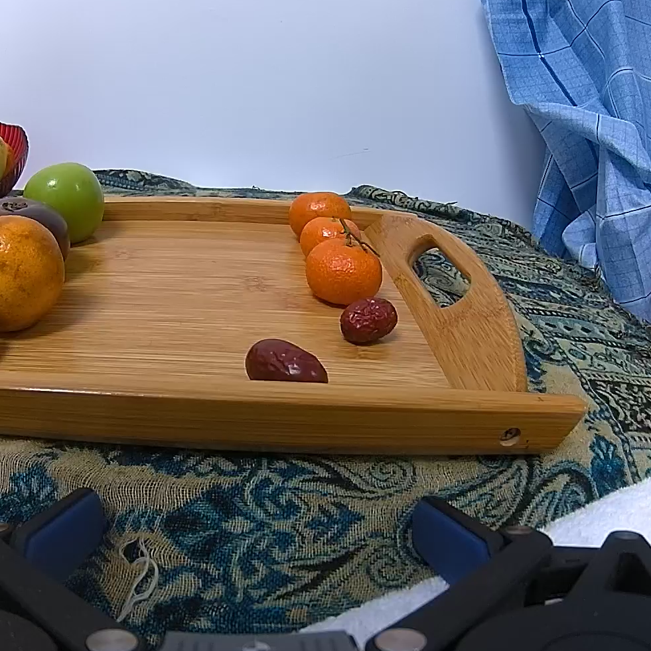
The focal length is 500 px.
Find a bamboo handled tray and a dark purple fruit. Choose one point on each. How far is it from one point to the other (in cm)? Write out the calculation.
Bamboo handled tray: pixel (166, 300), depth ≈ 24.7 cm
Dark purple fruit: pixel (273, 358), depth ≈ 17.7 cm
Offset in the image plane ≈ 6.1 cm
Depth offset = 24.7 - 17.7 = 7.0 cm
Distance = √(offset in the image plane² + depth offset²) = √(6.1² + 7.0²) = 9.3 cm
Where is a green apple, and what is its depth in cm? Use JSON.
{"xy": [70, 187], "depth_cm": 29.4}
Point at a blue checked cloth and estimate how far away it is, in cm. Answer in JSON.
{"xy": [616, 124], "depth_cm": 43.1}
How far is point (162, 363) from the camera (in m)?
0.20
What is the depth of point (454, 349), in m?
0.21
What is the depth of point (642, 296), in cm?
47.0
